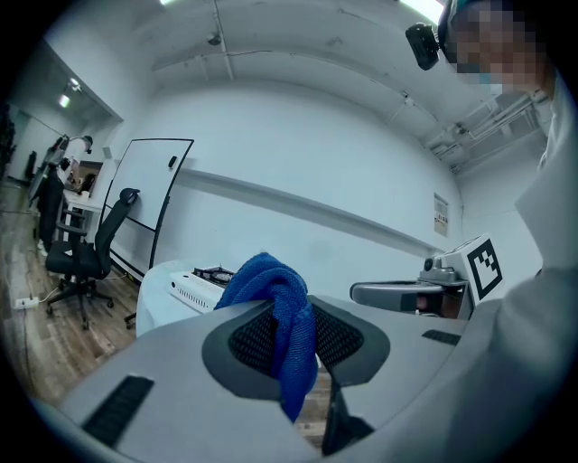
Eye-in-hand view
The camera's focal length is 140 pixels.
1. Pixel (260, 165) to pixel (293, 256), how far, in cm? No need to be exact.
89 cm
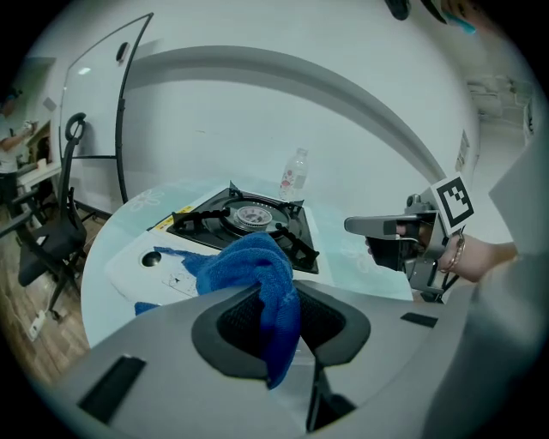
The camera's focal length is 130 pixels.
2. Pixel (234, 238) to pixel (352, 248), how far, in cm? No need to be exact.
38 cm
